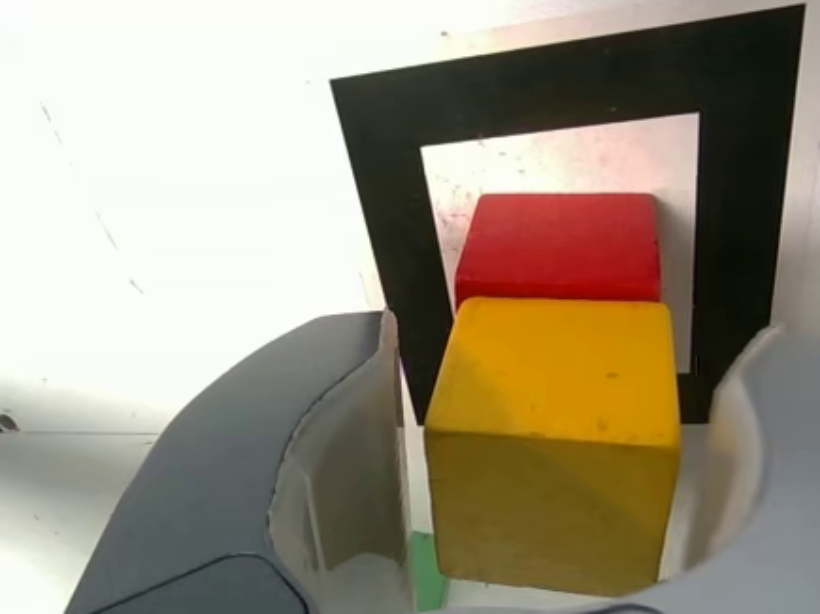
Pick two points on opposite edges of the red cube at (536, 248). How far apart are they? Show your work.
Physical size ≈ 3.9 cm
Edges: (463, 250), (657, 245)
Size in pixels = sqrt((657 - 463)^2 + (250 - 245)^2) = 194 px
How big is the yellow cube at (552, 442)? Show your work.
Physical size ≈ 5.2 cm
Edges: (548, 587), (557, 300)
Size in pixels = sqrt((557 - 548)^2 + (587 - 300)^2) = 287 px
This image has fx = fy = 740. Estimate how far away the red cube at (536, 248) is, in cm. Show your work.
Depth = focal length * physical size / size in pixels = 740 * 3.9 / 194 = 14.9 cm
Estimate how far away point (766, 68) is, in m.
0.15
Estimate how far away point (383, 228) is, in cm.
19.0
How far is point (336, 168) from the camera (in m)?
0.18
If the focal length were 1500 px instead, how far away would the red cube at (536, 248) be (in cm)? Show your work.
Depth = focal length * physical size / size in pixels = 1500 * 3.9 / 194 = 30.2 cm
